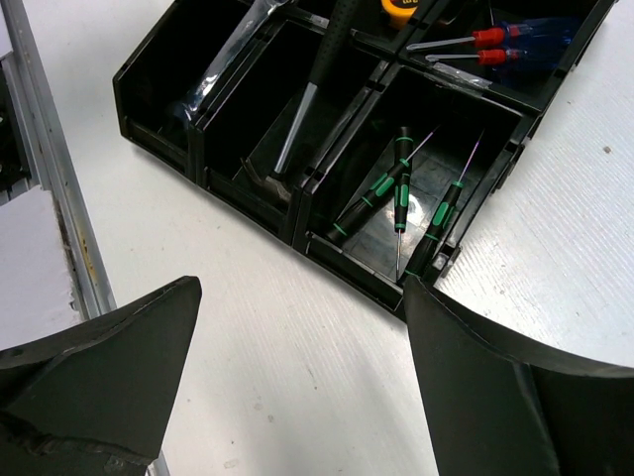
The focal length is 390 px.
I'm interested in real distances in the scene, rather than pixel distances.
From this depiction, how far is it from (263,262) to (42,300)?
0.835ft

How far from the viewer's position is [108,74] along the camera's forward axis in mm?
496

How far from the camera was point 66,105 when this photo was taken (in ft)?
1.636

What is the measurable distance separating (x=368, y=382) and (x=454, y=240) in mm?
145

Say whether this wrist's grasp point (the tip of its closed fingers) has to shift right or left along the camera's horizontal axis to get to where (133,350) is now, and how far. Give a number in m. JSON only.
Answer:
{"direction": "left", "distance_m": 0.041}

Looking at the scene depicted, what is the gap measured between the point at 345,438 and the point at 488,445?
10.73 inches

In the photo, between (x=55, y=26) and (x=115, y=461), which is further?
(x=55, y=26)

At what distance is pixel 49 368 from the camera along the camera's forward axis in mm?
67

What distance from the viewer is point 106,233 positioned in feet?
1.417

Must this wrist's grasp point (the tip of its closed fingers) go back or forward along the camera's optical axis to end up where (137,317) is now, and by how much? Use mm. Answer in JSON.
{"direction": "back", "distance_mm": 48}

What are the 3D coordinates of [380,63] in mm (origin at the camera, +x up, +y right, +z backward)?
(148, 52, -319)

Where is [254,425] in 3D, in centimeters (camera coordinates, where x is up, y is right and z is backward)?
(-16.1, -5.6, -34.1)

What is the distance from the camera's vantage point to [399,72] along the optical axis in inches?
12.36

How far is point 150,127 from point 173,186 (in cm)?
7.7

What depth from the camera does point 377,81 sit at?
1.034 feet

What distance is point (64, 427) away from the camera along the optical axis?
0.235 feet

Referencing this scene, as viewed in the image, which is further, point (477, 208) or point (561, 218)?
point (561, 218)

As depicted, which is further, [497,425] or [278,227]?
[278,227]

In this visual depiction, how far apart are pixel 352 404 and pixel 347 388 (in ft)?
0.044

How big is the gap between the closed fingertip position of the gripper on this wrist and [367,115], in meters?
0.204

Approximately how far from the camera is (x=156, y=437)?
0.112 meters

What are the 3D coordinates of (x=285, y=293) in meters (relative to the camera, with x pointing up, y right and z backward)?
(-0.046, -0.030, -0.367)

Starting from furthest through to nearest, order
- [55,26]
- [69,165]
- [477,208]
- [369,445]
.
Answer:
[55,26] → [69,165] → [369,445] → [477,208]

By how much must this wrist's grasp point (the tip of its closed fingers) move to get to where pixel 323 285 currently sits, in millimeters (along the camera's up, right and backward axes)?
(-22, 12, -212)

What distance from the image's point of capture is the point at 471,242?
1.123ft

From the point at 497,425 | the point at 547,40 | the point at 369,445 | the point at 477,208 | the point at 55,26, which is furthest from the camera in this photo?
the point at 55,26

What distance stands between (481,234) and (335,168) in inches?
5.71
